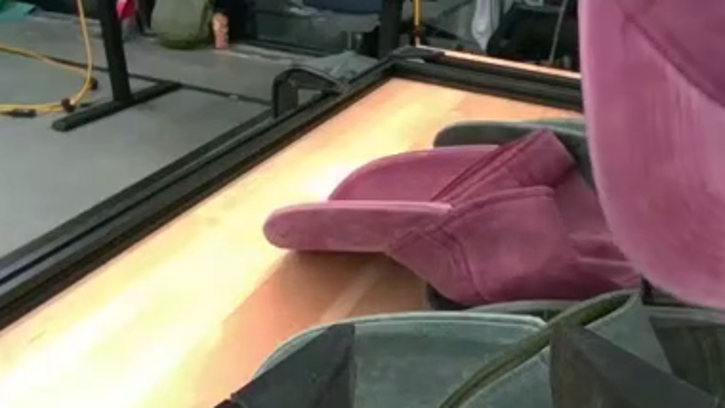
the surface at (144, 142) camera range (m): 3.17
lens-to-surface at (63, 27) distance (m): 5.06
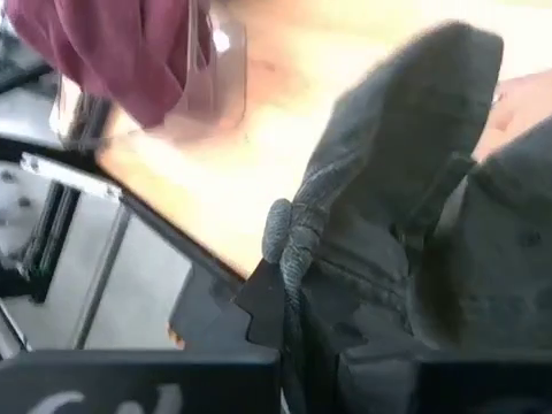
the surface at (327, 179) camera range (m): 0.10
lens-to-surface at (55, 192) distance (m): 0.62
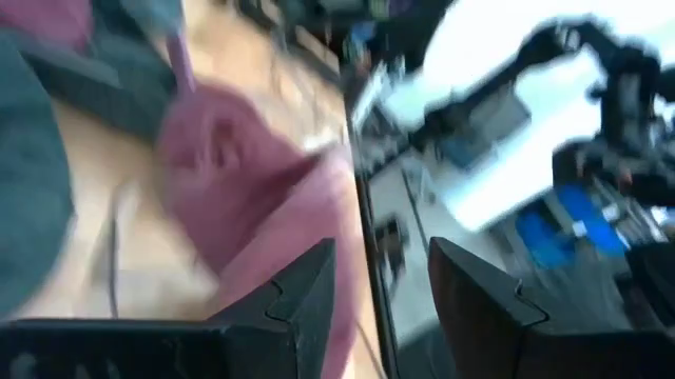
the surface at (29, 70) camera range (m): 0.25
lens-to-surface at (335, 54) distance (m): 0.88
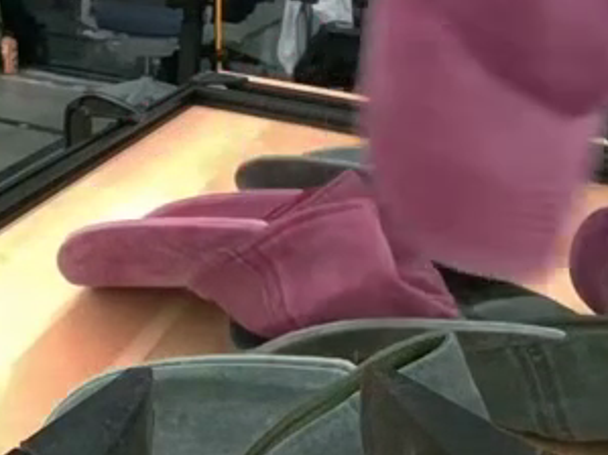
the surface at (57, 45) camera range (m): 4.54
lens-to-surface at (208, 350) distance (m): 0.38
